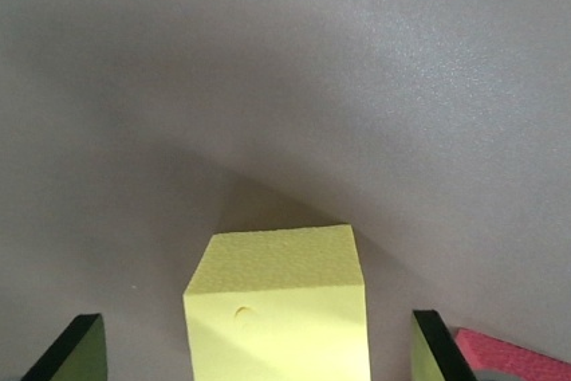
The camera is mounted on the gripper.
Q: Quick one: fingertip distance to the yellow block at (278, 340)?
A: 0.4 in
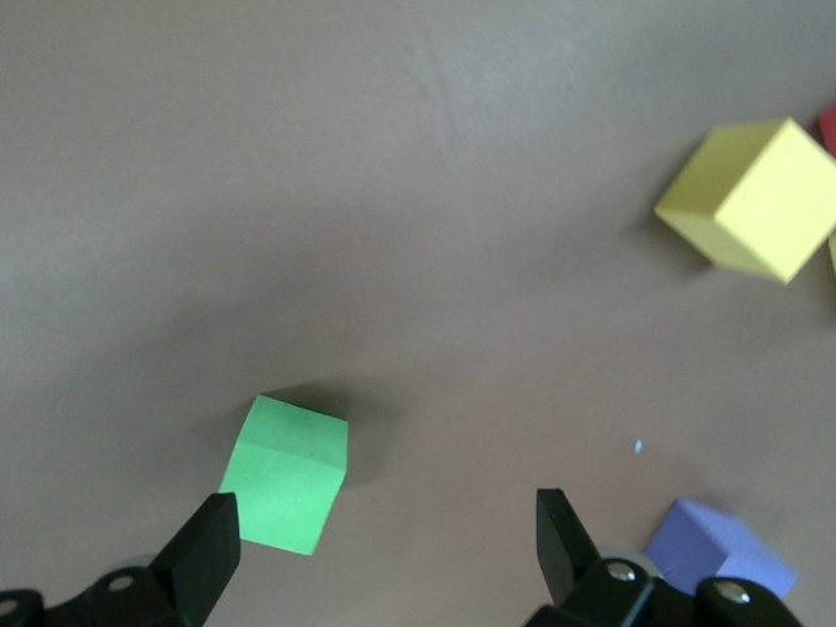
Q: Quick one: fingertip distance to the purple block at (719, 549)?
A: 11.6 in
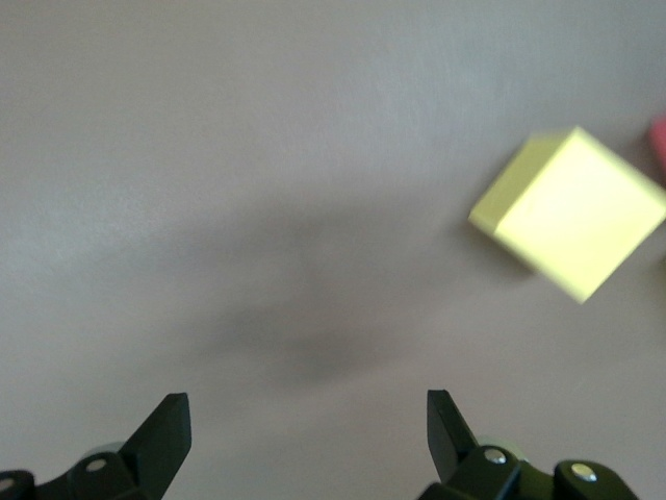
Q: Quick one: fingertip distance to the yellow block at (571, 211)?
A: 6.0 in
